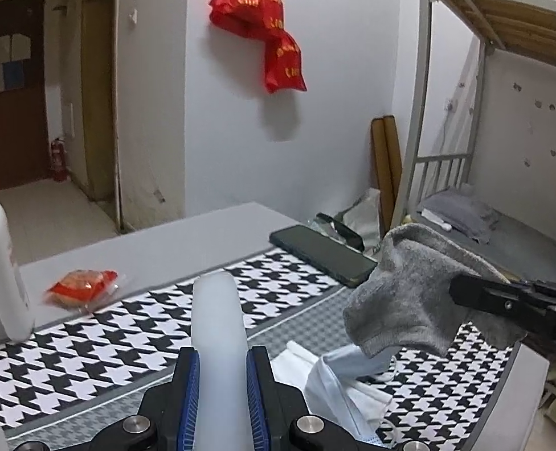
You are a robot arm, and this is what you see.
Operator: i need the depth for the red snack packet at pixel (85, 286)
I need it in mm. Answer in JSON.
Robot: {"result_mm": 347}
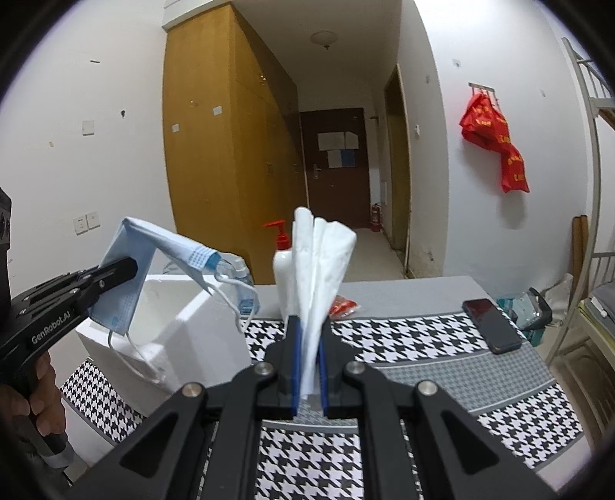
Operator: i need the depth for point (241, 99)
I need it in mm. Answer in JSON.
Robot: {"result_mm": 1350}
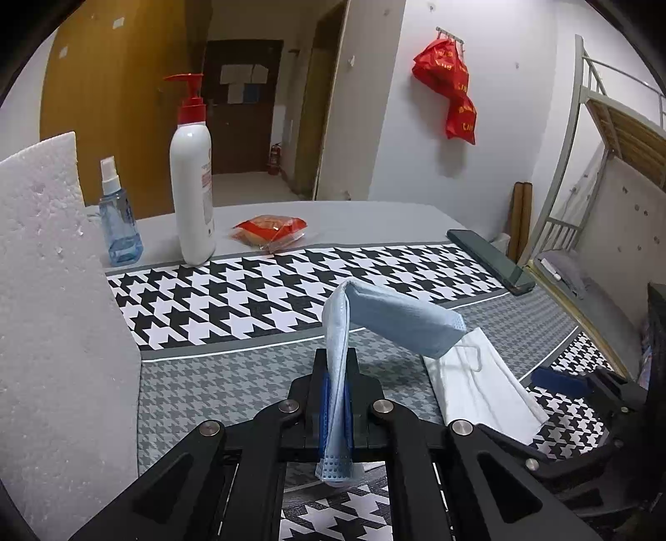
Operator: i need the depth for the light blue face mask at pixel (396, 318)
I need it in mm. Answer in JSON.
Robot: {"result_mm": 135}
